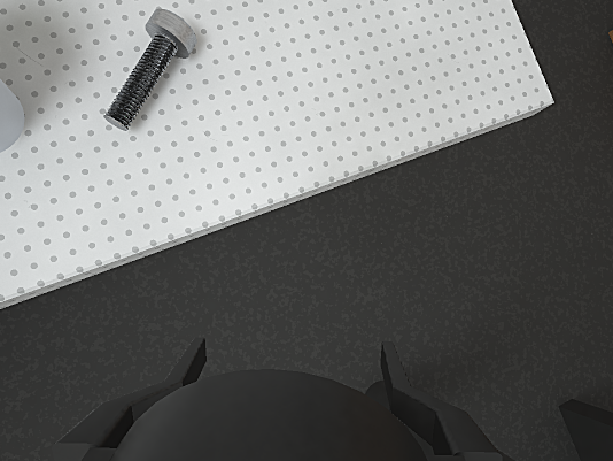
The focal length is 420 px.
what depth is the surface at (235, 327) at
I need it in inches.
35.2 in.
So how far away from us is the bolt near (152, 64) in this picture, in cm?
27.5 cm.
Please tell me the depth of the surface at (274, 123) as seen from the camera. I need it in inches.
The depth is 11.9 in.
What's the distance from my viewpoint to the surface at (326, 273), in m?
Estimated at 0.936 m.
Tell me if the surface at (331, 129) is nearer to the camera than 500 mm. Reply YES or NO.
YES
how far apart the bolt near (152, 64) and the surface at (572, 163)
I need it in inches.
43.6 in
